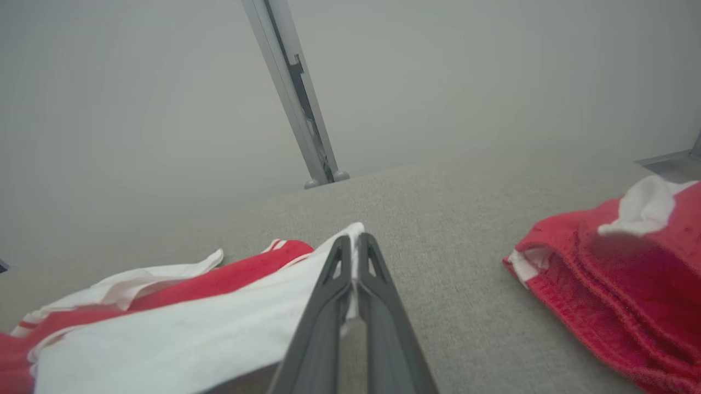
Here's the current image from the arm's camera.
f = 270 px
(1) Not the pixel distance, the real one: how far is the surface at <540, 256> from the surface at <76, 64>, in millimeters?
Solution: 801 mm.
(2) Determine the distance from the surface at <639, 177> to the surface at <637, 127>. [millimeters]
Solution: 600 mm.
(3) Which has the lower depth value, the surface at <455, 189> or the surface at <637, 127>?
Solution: The surface at <455, 189>.
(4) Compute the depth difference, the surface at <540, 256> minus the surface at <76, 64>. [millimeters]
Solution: -342 mm.
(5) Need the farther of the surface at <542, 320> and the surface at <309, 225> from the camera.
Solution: The surface at <309, 225>.
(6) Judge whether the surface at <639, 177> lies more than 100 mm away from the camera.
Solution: Yes.
